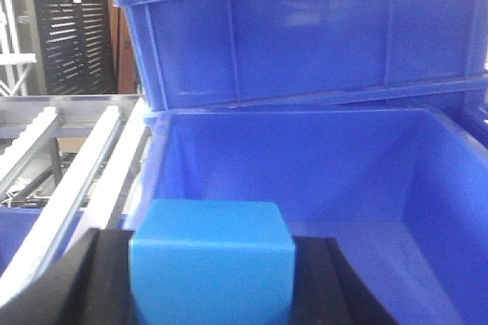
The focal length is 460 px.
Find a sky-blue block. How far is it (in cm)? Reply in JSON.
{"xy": [212, 262], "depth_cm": 9.7}
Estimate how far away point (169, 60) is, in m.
0.586
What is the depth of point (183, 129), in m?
0.590
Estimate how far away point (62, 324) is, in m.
0.079
